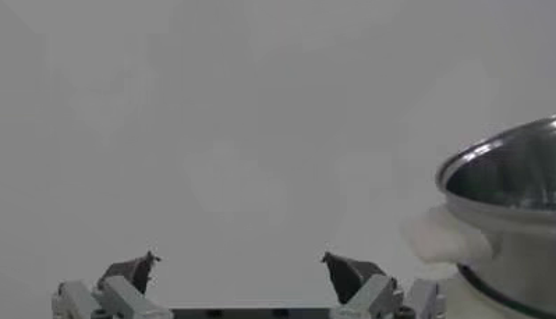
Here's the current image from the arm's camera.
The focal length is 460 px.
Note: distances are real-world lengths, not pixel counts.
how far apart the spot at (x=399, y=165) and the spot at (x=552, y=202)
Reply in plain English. It comes to 22 cm.
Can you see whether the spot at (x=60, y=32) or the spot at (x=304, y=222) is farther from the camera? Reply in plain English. That's the spot at (x=304, y=222).
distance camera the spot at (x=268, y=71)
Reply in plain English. 59 cm from the camera.
